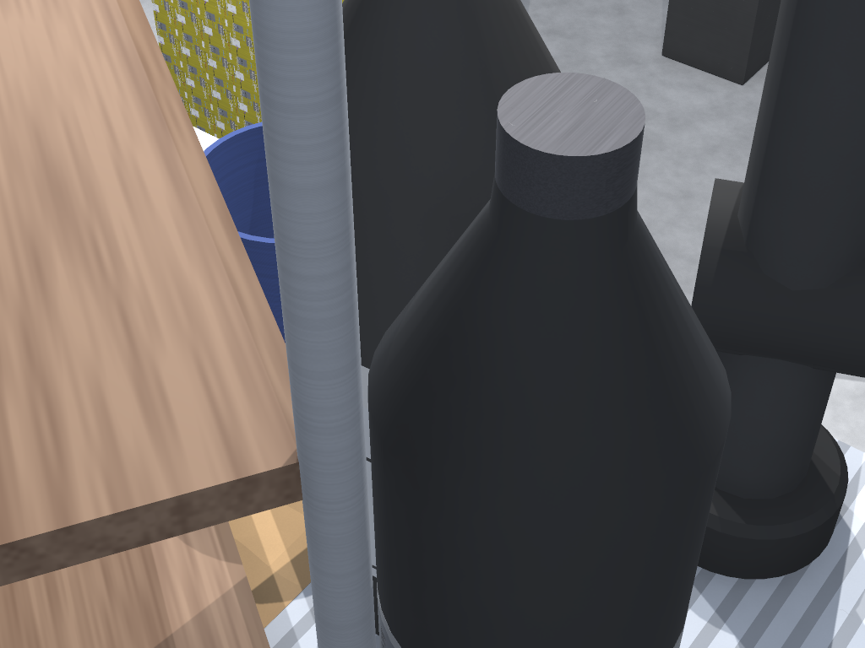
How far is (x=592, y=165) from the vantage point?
0.855ft

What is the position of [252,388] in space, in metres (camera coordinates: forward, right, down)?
(0.283, -0.038, 0.014)

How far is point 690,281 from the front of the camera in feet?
6.780

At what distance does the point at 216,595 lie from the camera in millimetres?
543

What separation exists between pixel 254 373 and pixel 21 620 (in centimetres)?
29.9

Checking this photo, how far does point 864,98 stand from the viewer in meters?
0.401

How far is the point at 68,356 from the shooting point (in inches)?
11.41

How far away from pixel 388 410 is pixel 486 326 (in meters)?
0.038

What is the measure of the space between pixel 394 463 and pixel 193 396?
0.172 feet

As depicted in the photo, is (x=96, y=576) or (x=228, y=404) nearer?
(x=228, y=404)

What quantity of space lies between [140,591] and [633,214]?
338 mm

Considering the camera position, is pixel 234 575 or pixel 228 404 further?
pixel 234 575

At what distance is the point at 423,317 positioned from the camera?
303mm

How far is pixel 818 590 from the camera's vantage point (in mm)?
559

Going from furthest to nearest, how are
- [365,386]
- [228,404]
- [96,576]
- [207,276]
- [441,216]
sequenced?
1. [96,576]
2. [365,386]
3. [441,216]
4. [207,276]
5. [228,404]

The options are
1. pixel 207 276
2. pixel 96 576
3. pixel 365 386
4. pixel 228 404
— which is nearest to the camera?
pixel 228 404

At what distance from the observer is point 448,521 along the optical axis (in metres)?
0.302

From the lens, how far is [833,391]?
189.2 centimetres

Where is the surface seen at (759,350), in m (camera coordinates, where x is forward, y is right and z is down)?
(0.488, 0.120, 0.010)

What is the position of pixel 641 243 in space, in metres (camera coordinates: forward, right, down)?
(0.285, 0.045, -0.017)

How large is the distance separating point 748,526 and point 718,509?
1.4cm

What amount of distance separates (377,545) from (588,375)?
9.7 cm

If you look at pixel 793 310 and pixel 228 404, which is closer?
pixel 228 404
